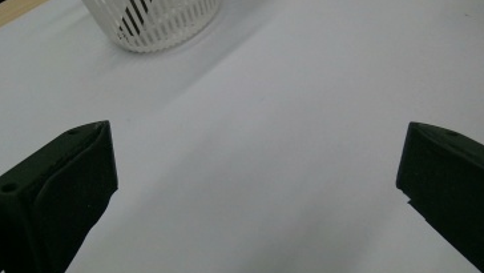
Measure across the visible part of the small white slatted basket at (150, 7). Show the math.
True size ≈ 11.2 cm
Opposite edges: (89, 11), (216, 11)
Size in pixels = 216 - 89 = 127 px
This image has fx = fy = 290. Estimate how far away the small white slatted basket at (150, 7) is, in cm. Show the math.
Depth = focal length · true size / size in pixels = 290 · 11.2 / 127 = 25.6 cm
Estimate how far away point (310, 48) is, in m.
0.256
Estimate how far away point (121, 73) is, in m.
0.264
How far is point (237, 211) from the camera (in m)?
0.187
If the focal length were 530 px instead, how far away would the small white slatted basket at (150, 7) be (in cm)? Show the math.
Depth = focal length · true size / size in pixels = 530 · 11.2 / 127 = 46.7 cm
